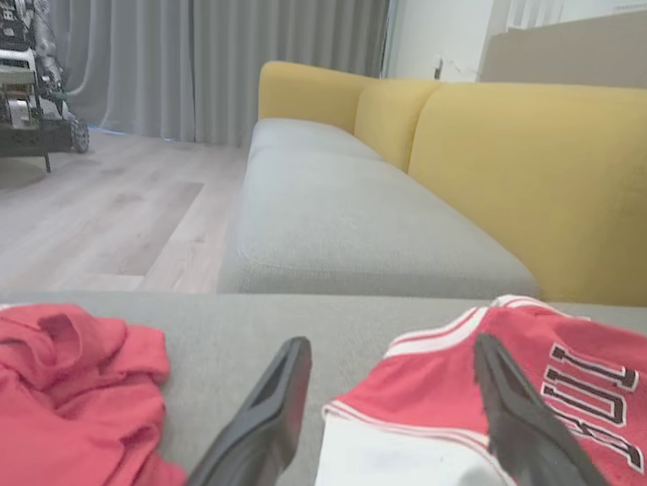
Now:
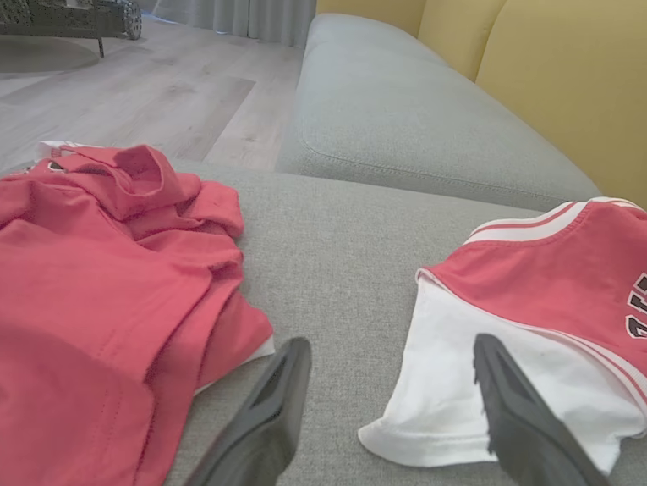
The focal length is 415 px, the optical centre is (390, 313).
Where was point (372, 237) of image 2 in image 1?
hidden
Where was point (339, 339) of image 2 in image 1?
hidden
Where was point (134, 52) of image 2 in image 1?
[82, 165]
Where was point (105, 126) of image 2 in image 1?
[50, 242]
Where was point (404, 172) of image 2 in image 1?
[340, 273]
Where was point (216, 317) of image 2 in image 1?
out of view
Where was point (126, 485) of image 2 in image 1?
out of view
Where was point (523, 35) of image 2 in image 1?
[443, 130]
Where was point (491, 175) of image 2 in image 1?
[422, 266]
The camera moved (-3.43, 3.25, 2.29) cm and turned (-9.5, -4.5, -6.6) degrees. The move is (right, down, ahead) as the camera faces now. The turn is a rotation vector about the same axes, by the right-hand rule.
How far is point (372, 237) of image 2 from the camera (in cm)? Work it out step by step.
Same point in image 1: hidden, so can't triangulate
Depth by eye ≈ 32.0 cm
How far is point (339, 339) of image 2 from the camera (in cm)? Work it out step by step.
Same point in image 1: hidden, so can't triangulate
Depth by eye ≈ 22.6 cm
